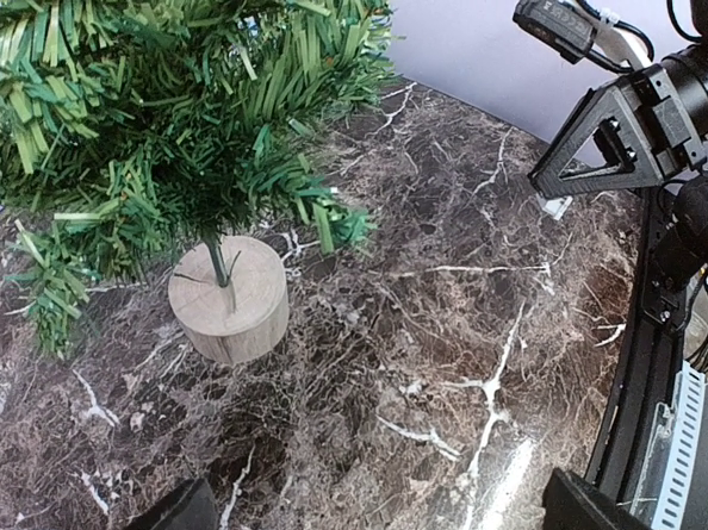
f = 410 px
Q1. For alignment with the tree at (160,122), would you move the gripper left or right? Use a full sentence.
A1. Aligning the TCP with the tree at (160,122) requires a shift to the left.

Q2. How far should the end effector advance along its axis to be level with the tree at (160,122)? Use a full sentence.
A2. To be level with the tree at (160,122), the gripper must still advance 8.7 centimeters.

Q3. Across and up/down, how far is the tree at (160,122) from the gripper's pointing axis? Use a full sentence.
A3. The alignment correction needed for the tree at (160,122) in the tool frame is 8.5 centimeters left and 9.1 centimeters up.

